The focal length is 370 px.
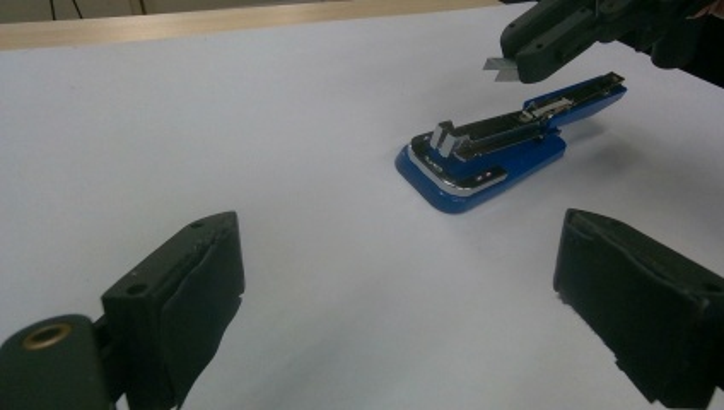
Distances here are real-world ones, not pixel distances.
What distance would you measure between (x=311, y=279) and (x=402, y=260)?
4.7 cm

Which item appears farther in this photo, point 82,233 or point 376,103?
point 376,103

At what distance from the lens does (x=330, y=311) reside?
16.5 centimetres

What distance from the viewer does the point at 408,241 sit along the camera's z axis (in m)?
0.200

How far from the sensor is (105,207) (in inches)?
7.16

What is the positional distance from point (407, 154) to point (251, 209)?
0.329ft

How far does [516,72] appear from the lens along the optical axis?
0.663 ft

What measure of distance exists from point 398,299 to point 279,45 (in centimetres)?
25.8

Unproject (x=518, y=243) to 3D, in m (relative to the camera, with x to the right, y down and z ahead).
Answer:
(0.089, 0.022, 0.212)

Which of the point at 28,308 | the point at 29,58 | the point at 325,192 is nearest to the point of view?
the point at 28,308

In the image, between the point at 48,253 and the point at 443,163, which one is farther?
the point at 443,163

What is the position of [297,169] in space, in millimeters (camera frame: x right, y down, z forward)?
(-39, -21, 224)

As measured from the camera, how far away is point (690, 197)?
0.275m

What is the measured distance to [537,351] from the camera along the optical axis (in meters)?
0.168

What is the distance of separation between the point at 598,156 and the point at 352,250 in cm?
22.6

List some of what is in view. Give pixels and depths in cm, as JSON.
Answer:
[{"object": "stapler", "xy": [477, 161], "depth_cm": 22.9}]

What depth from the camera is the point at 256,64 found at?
30.0 centimetres

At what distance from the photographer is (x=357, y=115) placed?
10.81 inches
